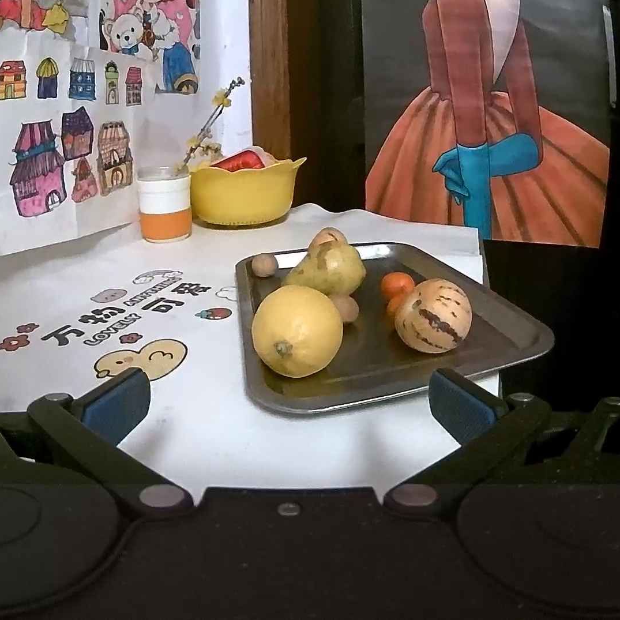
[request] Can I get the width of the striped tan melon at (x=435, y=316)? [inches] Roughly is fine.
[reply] 2
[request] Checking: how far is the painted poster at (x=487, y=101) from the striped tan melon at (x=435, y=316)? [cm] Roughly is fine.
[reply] 80
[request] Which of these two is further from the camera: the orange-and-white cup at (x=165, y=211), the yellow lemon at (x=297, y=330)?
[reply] orange-and-white cup
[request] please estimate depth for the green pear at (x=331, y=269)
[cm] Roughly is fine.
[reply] 36
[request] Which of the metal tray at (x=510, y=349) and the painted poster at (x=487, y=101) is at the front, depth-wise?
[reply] metal tray
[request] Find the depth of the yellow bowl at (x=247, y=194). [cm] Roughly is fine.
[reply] 64
